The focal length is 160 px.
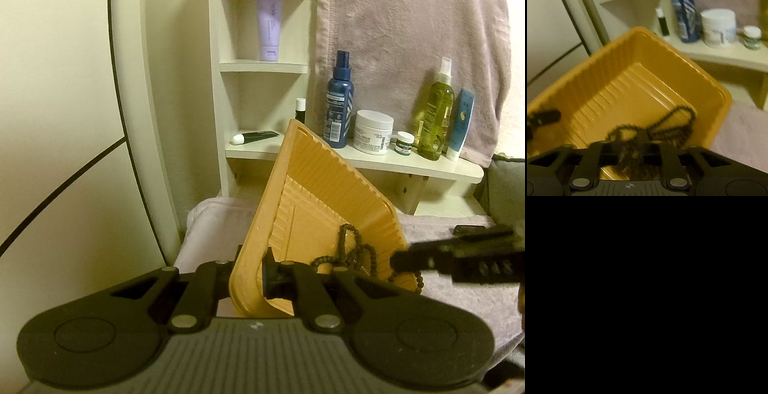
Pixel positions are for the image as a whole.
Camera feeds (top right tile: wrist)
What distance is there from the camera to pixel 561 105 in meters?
0.217

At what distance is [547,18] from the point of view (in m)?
0.407

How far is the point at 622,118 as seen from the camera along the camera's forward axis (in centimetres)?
26.6

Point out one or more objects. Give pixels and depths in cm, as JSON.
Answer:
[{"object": "tray", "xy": [629, 78], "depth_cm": 29.9}]

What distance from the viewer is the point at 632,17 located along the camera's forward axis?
0.399 metres

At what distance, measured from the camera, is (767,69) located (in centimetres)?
21.1

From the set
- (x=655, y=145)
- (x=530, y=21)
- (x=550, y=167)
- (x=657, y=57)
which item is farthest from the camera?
(x=530, y=21)

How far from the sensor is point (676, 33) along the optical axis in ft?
1.128

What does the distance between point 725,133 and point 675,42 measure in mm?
199

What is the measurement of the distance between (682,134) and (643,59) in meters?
0.154

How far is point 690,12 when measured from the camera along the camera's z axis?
0.265 metres

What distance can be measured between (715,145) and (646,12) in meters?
0.337

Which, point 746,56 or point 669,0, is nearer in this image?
point 746,56

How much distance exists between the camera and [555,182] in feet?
0.165

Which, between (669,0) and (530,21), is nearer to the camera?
(669,0)

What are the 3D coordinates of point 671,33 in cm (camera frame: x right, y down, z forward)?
(5.7, -14.1, 34.8)

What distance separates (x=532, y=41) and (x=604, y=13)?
0.828 ft

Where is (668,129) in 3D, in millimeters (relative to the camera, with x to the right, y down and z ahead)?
(35, 53, 274)
